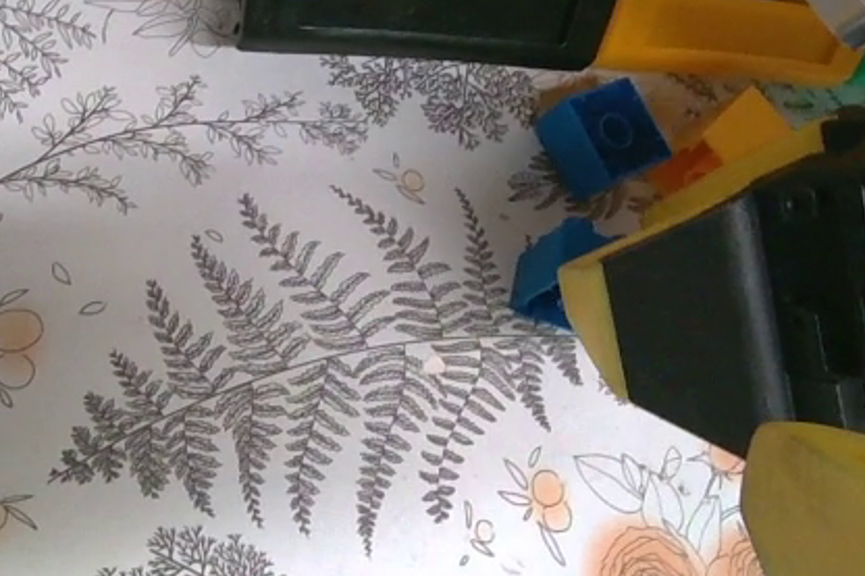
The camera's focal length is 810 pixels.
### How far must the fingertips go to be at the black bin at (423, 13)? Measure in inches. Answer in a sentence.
From the fingertips, the distance to the black bin at (423, 13) comes to 6.6 inches.

